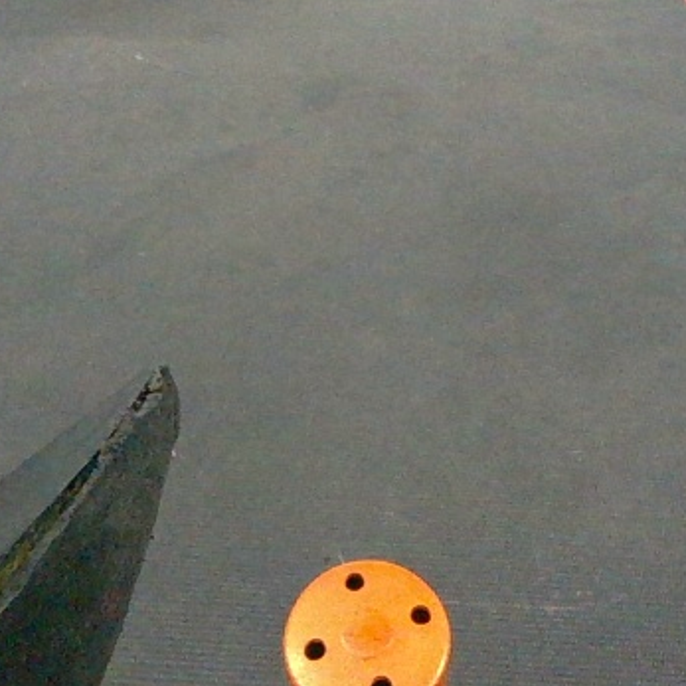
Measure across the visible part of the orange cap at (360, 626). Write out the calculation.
Real size ≈ 4.6 cm
Opposite edges: (285, 626), (451, 626)
Size in the image = 451 − 285 = 166 px
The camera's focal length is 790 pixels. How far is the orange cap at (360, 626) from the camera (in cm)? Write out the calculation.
Distance = focal length × real size / size in the image = 790 × 4.6 / 166 = 21.9 cm
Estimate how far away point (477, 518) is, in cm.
34.3
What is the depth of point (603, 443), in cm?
38.4
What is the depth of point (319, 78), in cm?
82.4
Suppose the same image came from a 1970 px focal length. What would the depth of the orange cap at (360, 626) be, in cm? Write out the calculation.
Distance = focal length × real size / size in the image = 1970 × 4.6 / 166 = 54.6 cm
